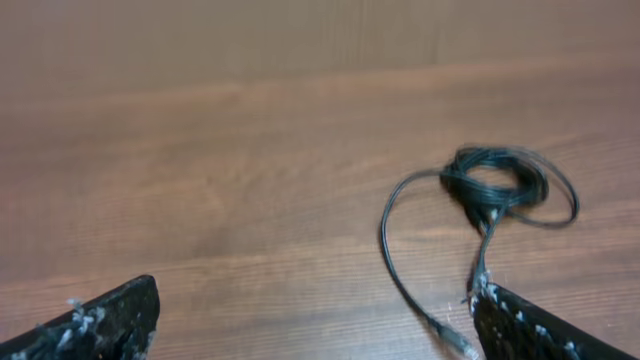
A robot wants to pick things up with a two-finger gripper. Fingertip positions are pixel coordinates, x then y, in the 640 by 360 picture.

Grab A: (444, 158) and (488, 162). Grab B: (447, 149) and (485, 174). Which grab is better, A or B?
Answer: B

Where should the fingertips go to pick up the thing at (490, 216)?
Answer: [[501, 184], [556, 218]]

